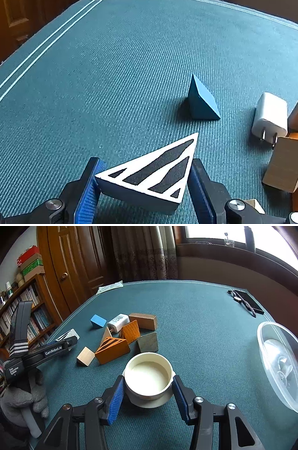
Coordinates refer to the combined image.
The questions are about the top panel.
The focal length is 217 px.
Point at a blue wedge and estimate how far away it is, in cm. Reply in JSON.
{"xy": [202, 102], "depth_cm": 16.9}
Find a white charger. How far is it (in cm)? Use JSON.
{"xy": [270, 116], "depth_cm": 15.9}
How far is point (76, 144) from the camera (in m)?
0.16
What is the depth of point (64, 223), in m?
0.07
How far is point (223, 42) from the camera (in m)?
0.29
